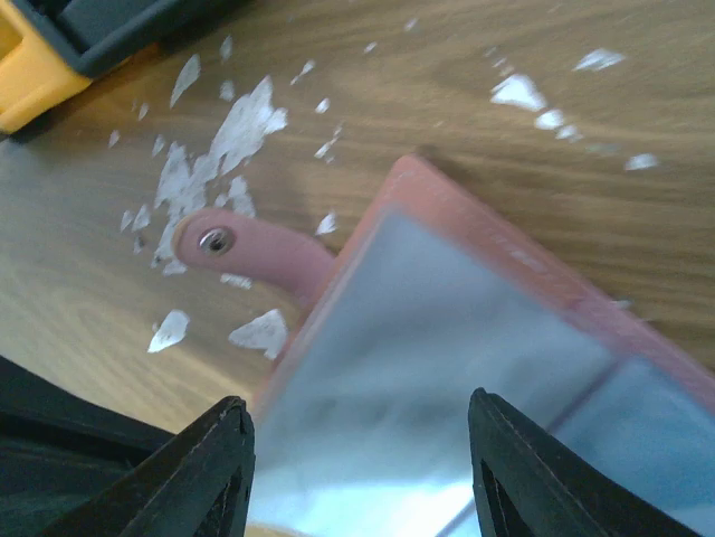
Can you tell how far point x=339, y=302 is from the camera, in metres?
~0.139 metres
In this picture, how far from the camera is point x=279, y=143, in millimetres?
~165 millimetres
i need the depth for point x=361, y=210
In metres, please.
~0.141 metres
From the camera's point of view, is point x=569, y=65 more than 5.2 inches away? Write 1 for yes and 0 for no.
0
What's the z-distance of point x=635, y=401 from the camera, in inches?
~3.6 inches
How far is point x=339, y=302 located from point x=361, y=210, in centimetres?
~3.0 centimetres
